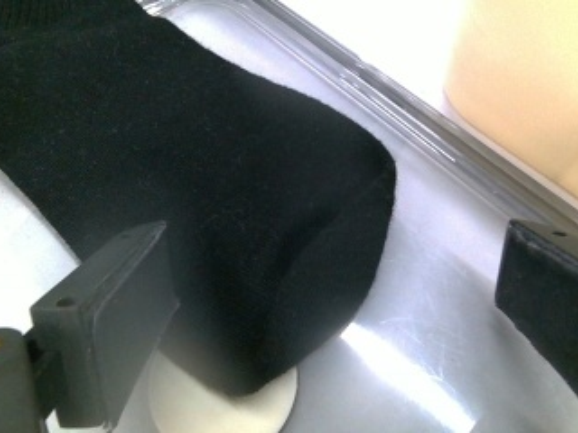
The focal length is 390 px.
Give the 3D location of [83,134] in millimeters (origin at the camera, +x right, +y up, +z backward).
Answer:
(-64, 26, -123)

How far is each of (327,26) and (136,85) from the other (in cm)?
8.0

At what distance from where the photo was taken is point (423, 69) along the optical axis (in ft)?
0.478

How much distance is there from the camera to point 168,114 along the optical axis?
0.412 ft

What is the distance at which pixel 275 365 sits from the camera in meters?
0.089

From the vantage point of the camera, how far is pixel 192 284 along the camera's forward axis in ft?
0.312

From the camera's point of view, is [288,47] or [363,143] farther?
[288,47]

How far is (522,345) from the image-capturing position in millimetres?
97

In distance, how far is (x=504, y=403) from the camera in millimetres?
92

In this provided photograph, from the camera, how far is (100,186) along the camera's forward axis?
0.112 m

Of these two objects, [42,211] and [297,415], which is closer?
[297,415]

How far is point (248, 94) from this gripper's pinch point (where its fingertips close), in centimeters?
5.7

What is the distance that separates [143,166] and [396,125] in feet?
0.271

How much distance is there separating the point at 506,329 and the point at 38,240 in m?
0.137

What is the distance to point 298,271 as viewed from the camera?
0.310 feet

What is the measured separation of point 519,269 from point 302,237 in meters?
0.048

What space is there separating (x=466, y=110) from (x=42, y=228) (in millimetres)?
141

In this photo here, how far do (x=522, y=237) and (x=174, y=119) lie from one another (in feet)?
0.331

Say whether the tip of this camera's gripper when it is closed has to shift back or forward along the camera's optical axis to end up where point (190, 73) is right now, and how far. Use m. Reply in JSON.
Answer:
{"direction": "forward", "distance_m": 0.029}

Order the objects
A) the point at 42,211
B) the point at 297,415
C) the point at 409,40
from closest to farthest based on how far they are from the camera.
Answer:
the point at 297,415
the point at 42,211
the point at 409,40

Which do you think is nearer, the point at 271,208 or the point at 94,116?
the point at 271,208

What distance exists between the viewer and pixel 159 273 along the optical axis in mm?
75

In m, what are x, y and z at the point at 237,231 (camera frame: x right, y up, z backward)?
(-0.013, -0.004, -0.100)

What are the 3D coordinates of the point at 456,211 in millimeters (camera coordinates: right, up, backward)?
(50, 1, -116)

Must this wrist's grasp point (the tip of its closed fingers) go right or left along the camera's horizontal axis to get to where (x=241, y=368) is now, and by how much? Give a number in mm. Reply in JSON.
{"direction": "left", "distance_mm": 23}

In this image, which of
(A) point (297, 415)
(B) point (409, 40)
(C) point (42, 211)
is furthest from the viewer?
(B) point (409, 40)

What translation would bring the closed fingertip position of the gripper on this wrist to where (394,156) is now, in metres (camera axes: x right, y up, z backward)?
(0.023, 0.026, -0.016)
